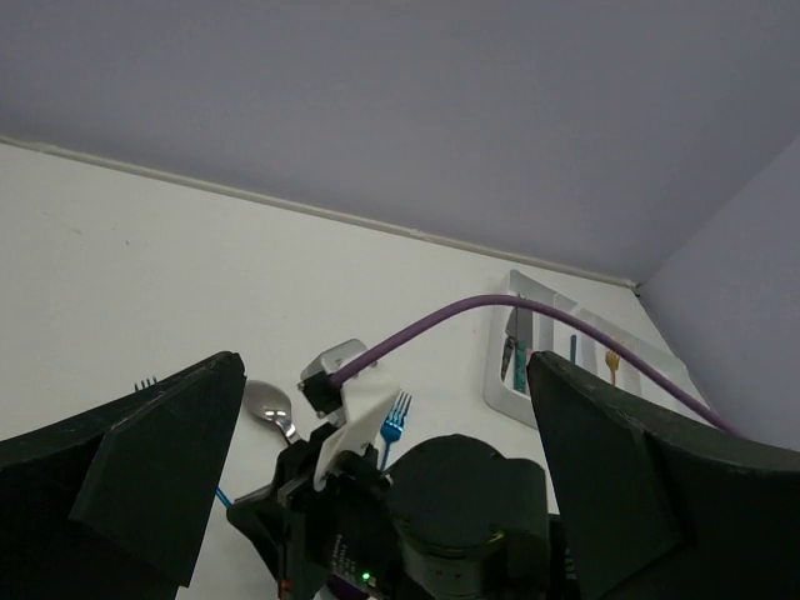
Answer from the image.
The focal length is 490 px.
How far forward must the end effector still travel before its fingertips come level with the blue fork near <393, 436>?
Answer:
Roughly 0.142 meters.
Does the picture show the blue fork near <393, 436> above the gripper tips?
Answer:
No.
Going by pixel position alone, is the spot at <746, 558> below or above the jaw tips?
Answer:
Below.
